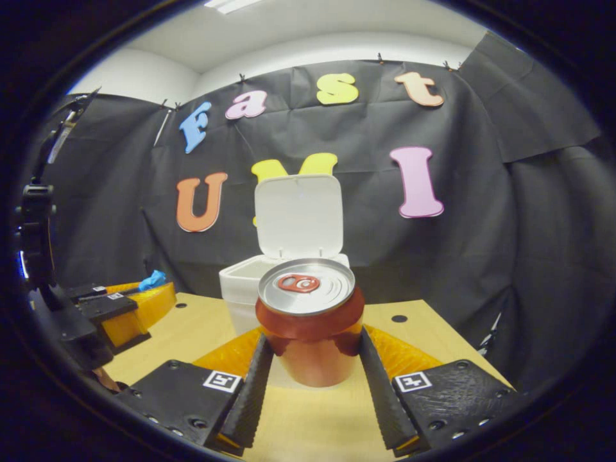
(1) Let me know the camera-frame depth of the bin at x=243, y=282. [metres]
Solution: Approx. 0.261 m.
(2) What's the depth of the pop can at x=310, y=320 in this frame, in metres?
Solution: Approx. 0.086 m.
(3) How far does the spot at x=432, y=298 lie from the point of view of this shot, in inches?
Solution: Approx. 25.7 in.
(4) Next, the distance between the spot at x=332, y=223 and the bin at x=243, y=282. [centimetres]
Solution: Approx. 23.8 cm.
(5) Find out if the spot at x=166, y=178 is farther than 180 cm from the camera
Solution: No.
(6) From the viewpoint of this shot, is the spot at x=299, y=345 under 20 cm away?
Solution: Yes.
